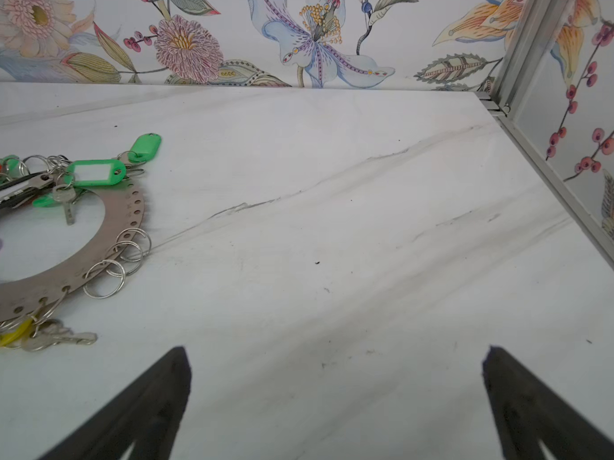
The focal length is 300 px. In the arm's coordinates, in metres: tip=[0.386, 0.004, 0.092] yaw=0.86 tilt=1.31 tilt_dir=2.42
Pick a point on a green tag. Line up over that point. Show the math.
Green tag: pixel (98, 172)
Going straight down, the gripper lands at: (324, 436)
Error right in the picture ≈ -0.196 m
Error up in the picture ≈ 0.170 m
Picture right, in the arm's axes = (cos(yaw), sin(yaw)) = (cos(0.86), sin(0.86)) = (0.652, 0.758)
Picture up, in the arm's axes = (-sin(yaw), cos(yaw)) = (-0.758, 0.652)
Move = error right × picture right + error up × picture up = -0.196 × (0.652, 0.758) + 0.170 × (-0.758, 0.652) = (-0.257, -0.038) m
Goal = tip + move = (0.386, 0.004) + (-0.257, -0.038) = (0.129, -0.034) m
Length of the move = √((-0.257)² + (-0.038)²) = 0.260 m
Lined up before moving (within 0.02 m)? 0.260 ≥ 0.02, so no
